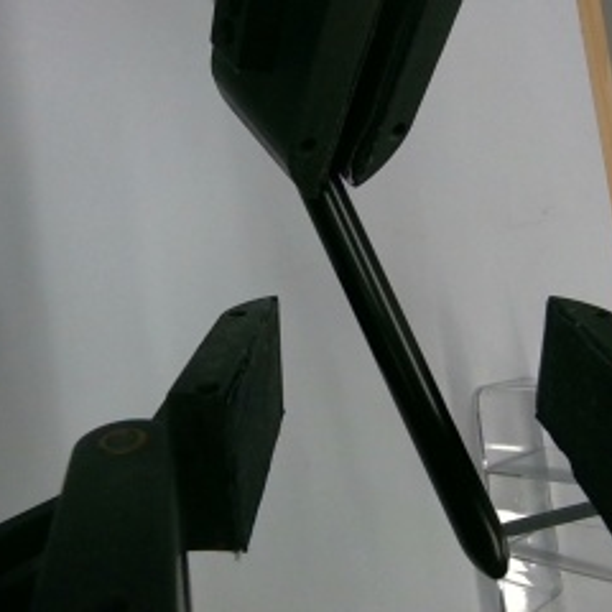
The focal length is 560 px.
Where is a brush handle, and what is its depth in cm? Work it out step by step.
Position in the image: (388, 335)
Opposite edges: (322, 190), (499, 574)
Size in pixels = √((499 − 322)² + (574 − 190)²) = 423 px
Physical size ≈ 6.8 cm
Depth = focal length × physical size / size in pixels = 560 × 6.8 / 423 = 9.0 cm
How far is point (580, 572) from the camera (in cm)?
24.8
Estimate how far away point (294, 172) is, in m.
0.084
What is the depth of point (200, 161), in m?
0.208
